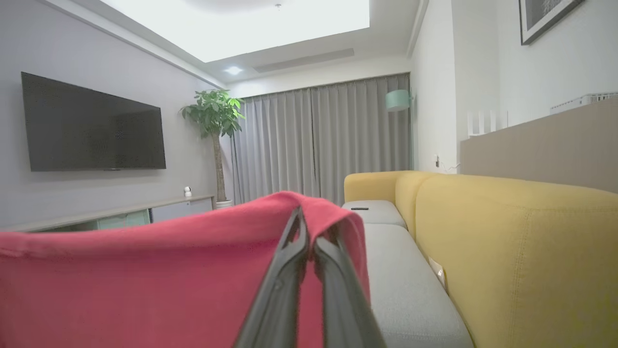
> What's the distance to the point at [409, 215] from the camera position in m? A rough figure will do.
Approximately 1.7 meters.
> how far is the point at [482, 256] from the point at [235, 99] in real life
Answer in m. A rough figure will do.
Approximately 3.7 meters.
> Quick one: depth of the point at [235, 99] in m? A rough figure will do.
Approximately 3.5 meters.
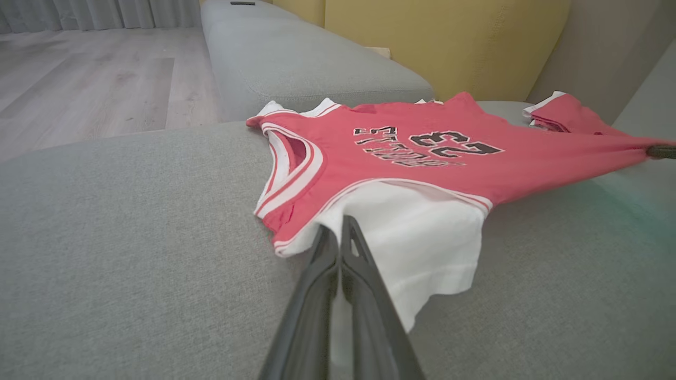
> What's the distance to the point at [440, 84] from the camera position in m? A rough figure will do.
Approximately 0.8 meters.
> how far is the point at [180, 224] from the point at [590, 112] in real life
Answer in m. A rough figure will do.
Approximately 0.6 meters.
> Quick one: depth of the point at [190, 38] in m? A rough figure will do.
Approximately 2.4 meters.
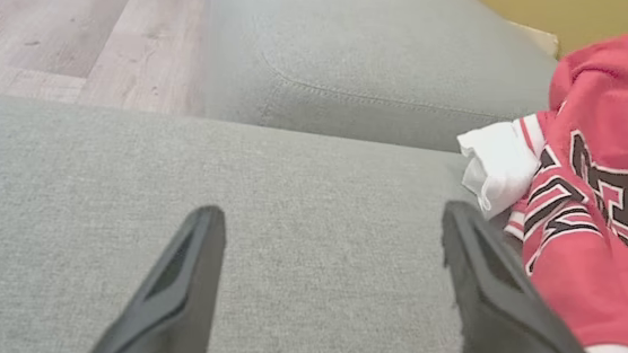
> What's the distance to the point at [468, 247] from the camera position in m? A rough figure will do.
Approximately 0.1 meters.
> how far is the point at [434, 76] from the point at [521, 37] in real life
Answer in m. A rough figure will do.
Approximately 0.4 meters.
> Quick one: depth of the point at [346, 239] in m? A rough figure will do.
Approximately 0.3 meters.
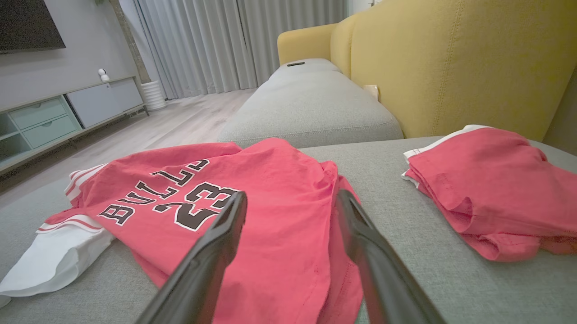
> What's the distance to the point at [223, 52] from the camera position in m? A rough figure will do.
Approximately 3.4 meters.
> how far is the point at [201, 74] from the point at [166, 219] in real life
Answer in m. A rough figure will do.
Approximately 4.0 meters.
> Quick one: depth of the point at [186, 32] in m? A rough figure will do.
Approximately 3.3 meters.
